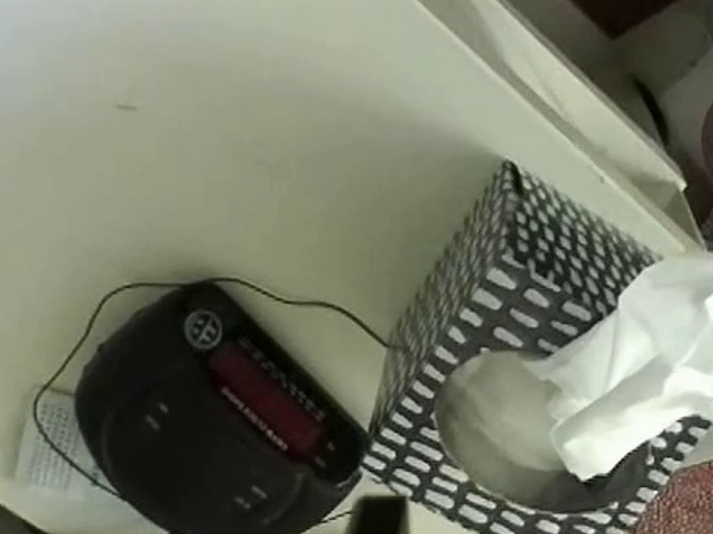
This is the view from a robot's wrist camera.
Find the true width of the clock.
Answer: 13.6 centimetres
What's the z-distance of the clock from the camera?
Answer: 55.4 centimetres
